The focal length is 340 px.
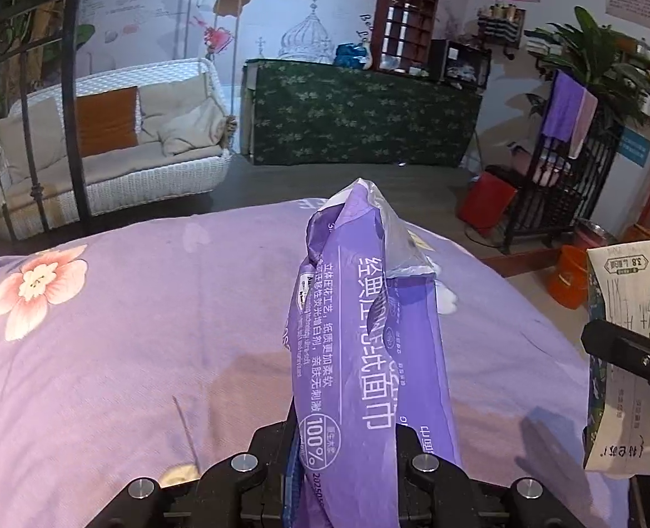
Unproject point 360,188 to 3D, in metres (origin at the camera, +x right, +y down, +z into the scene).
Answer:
(0.013, -0.028, 0.124)

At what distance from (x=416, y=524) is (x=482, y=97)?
3.16m

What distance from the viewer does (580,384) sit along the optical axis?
26.0 centimetres

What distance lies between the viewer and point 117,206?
110.6cm

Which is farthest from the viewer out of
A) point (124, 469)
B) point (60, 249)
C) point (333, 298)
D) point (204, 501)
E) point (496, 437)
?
point (60, 249)

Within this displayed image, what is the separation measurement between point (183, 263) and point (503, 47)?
9.858 ft

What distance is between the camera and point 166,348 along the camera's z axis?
270 mm

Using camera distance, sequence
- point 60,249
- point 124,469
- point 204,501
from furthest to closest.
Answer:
point 60,249, point 124,469, point 204,501

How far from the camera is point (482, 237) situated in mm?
1638

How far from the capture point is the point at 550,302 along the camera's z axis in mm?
1468

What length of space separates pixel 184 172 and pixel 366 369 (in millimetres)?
1277

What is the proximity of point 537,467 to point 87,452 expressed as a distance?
1.118ft

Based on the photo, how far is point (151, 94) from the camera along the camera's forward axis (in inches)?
53.86

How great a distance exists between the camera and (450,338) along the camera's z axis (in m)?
0.32

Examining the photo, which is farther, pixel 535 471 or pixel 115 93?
pixel 115 93

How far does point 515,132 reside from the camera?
7.435 ft

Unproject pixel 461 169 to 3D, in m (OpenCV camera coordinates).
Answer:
(1.174, -0.855, 2.749)

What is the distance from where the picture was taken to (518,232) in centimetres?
150.7

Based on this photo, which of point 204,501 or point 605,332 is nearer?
point 204,501

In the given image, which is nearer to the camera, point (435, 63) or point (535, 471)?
point (535, 471)

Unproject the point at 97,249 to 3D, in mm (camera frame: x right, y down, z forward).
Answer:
(-282, -28, 357)

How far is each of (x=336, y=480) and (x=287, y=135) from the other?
7.340 feet

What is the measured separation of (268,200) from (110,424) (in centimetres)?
157.3
